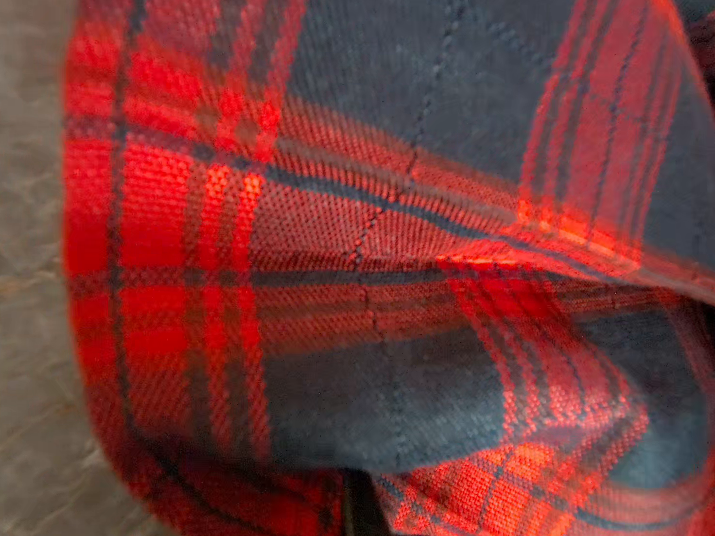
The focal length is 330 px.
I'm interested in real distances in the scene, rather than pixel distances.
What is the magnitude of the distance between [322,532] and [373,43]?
0.280 ft

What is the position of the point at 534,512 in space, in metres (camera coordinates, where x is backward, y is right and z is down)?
(-0.098, 0.049, 0.065)

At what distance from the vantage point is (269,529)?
0.205ft

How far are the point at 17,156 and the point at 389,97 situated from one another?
68 millimetres

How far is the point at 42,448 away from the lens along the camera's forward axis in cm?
6.1

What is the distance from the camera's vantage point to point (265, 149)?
58 mm

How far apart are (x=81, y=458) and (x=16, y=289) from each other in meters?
0.04

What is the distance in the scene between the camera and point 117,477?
6.9 centimetres

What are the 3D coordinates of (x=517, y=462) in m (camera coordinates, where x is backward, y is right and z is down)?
(-0.094, 0.043, 0.050)

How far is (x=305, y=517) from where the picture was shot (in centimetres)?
6.6

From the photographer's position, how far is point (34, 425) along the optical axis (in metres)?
0.06

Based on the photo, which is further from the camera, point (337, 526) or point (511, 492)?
point (511, 492)

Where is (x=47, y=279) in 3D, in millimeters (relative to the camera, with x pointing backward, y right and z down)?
(-59, -60, 2)

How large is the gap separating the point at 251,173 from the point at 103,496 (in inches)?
2.89

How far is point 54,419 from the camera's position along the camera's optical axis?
0.202ft

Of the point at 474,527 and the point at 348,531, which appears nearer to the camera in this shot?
the point at 348,531

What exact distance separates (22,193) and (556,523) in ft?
0.49

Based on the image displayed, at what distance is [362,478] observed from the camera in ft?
0.25

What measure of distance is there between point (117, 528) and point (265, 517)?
3.8 cm

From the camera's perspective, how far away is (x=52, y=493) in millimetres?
63
